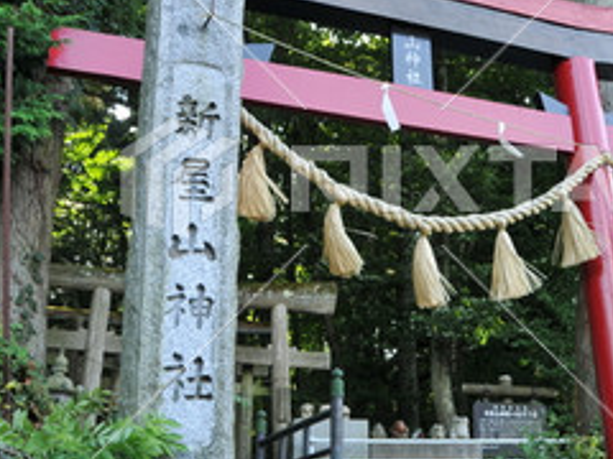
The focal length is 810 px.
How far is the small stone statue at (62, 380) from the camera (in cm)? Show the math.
Endpoints: (58, 352), (72, 400)
Real size ≈ 36.8 cm
Apparent size = √((72 − 58)² + (400 − 352)²) = 50 px
Distance from the camera = focal length × real size / apparent size = 810 × 36.8 / 50 = 596.2 cm
